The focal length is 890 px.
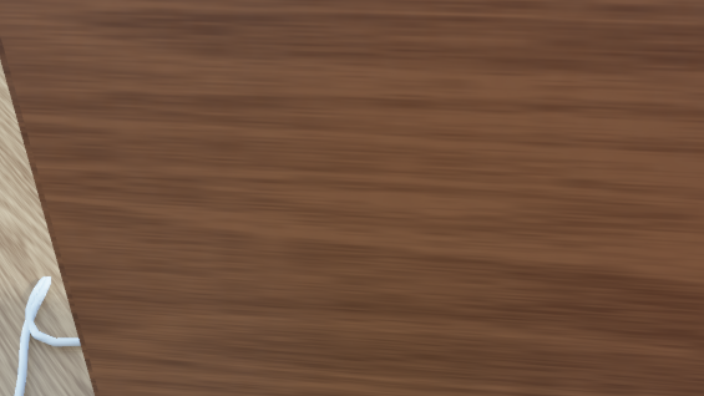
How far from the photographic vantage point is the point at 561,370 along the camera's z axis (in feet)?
1.182

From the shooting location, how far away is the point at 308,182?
12.05 inches

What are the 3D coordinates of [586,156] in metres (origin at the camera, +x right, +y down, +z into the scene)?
(0.074, -0.013, 0.292)

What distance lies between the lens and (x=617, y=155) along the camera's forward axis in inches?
11.44

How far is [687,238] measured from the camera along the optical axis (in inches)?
12.25

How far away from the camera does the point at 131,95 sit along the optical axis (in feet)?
0.941

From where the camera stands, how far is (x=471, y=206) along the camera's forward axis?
30.8 centimetres

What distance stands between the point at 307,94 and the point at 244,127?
0.025 metres

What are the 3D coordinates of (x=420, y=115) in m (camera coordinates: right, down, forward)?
(0.022, -0.026, 0.285)

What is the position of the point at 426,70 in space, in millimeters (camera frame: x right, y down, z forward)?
(23, -39, 274)

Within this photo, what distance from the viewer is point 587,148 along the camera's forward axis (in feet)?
0.950

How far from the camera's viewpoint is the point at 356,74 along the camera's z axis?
10.89 inches

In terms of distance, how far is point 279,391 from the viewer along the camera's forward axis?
1.256 feet
